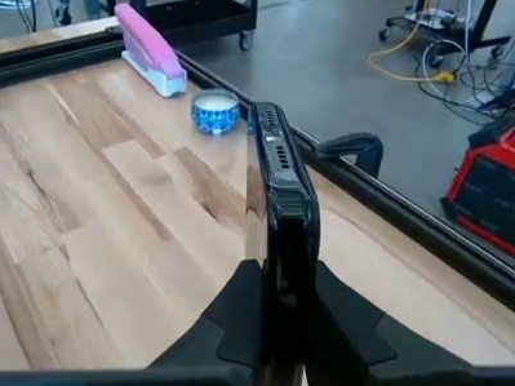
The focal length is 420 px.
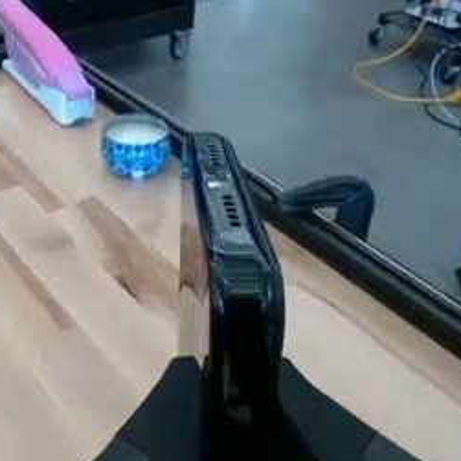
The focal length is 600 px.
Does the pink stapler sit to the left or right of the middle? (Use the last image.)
Left
